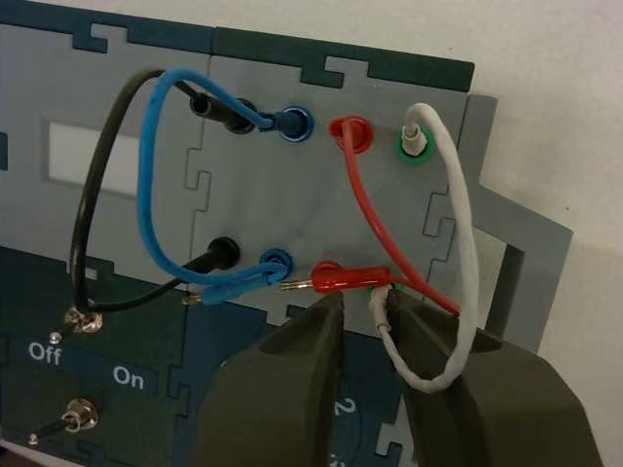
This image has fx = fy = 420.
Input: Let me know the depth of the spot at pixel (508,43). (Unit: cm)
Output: 20.9
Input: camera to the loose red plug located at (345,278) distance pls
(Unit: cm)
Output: 15.4
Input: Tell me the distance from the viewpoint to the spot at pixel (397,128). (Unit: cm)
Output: 14.9
